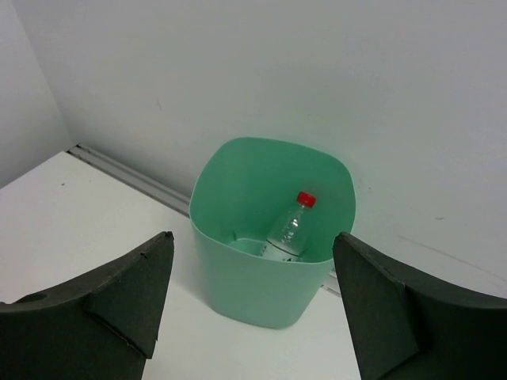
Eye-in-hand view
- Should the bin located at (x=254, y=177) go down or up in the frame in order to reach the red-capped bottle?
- down
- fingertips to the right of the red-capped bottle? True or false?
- false
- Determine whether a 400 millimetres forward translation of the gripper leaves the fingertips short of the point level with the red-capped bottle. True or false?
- false
